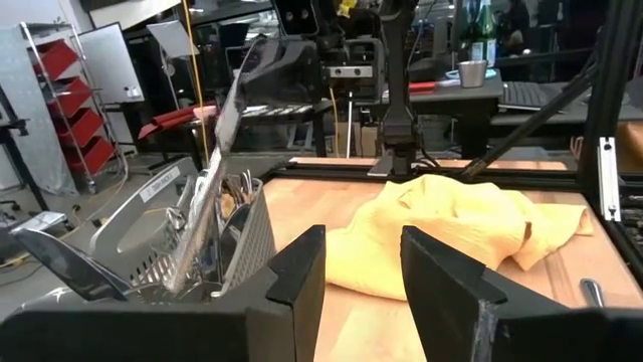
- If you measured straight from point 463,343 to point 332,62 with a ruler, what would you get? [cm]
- 29.0 centimeters
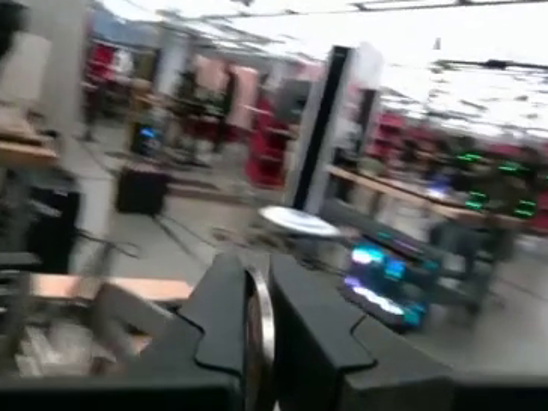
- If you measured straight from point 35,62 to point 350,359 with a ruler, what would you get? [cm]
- 235.0 centimeters
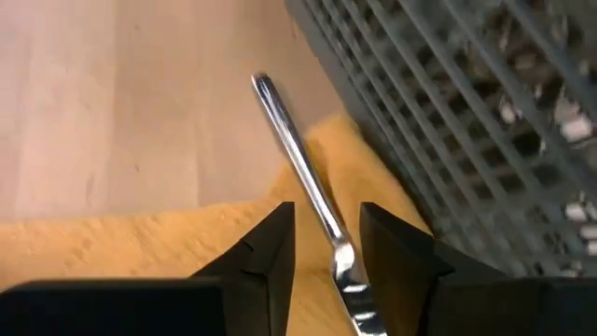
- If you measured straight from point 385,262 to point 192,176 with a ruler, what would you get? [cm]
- 12.7 centimeters
